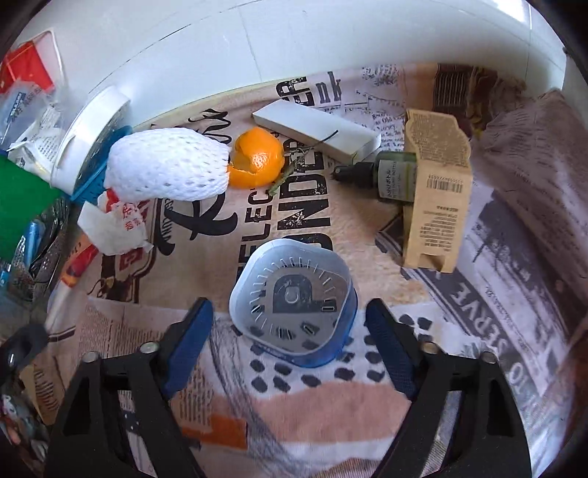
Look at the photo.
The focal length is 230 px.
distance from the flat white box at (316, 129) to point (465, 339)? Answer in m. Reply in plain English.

My estimate is 0.216 m.

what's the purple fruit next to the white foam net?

the fruit next to the white foam net is orange, not purple.

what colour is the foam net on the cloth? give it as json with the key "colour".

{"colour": "white"}

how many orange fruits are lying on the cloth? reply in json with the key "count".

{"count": 1}

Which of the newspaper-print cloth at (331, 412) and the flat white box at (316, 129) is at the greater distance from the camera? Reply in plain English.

Looks like the flat white box.

